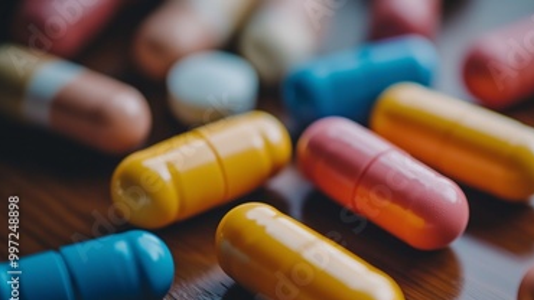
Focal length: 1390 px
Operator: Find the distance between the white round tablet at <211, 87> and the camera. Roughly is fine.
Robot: About 0.16 m.
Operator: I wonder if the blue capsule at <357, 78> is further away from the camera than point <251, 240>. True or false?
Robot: True.
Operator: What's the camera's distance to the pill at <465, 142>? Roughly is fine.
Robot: About 0.15 m.
